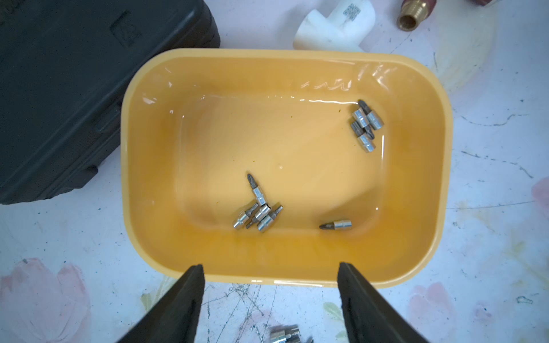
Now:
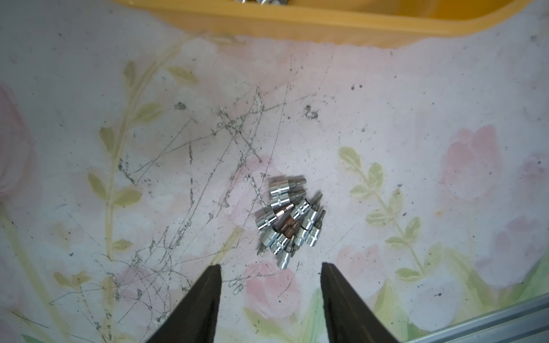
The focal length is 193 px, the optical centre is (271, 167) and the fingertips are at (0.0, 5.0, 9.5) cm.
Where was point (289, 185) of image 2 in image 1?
[285, 337]
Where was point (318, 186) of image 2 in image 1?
[309, 332]
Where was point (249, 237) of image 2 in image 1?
out of view
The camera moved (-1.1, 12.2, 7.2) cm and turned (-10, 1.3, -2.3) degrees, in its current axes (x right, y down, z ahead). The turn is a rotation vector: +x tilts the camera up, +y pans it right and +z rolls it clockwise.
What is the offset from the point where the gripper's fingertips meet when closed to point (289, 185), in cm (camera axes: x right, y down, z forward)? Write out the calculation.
Same point in image 1: (285, 337)
Lens distortion: small, but non-square pixels can throw off triangulation
Depth ≈ 17.0 cm
Right of the camera = (x − centre x) × depth ÷ focal length = (289 − 271) × 17.0 ÷ 193 = 1.6 cm
Down from the camera = (y − centre y) × depth ÷ focal length = (185 − 167) × 17.0 ÷ 193 = 1.6 cm
From the fingertips = (right, down, depth) − fingertips = (1.6, 1.6, 17.0) − (0.0, 5.0, 9.5) = (1.6, -3.4, 7.5) cm
Between the fingers? no
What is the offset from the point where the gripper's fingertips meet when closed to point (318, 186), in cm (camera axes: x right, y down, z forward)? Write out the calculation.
Same point in image 1: (309, 332)
Lens distortion: small, but non-square pixels can throw off triangulation
Depth ≈ 17.8 cm
Right of the camera ≈ 4.4 cm
Down from the camera ≈ 1.6 cm
From the fingertips = (right, down, depth) − fingertips = (4.4, 1.6, 17.8) − (0.0, 5.0, 9.5) = (4.4, -3.4, 8.3) cm
Between the fingers? no
